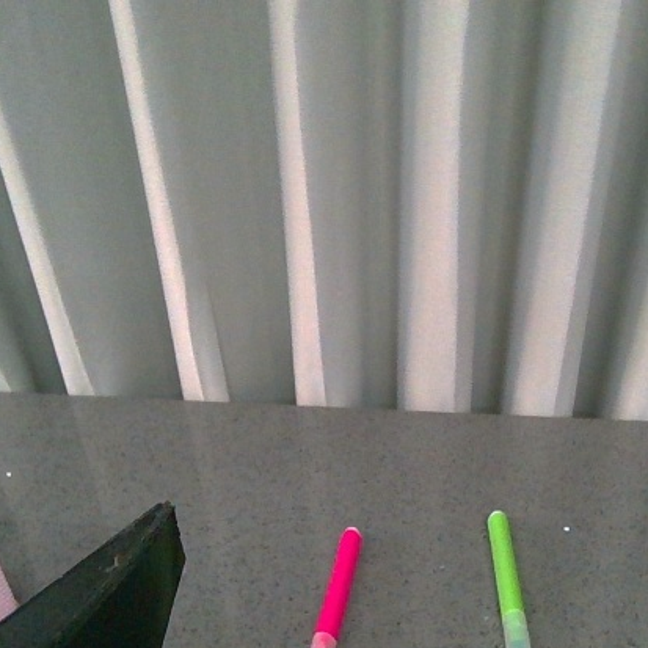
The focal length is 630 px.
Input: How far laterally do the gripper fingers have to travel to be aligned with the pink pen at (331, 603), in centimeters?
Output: Left by 3.8 cm
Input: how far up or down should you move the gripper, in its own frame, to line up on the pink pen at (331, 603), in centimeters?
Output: Down by 26.0 cm
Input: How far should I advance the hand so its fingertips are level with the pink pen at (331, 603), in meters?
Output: Roughly 0.207 m
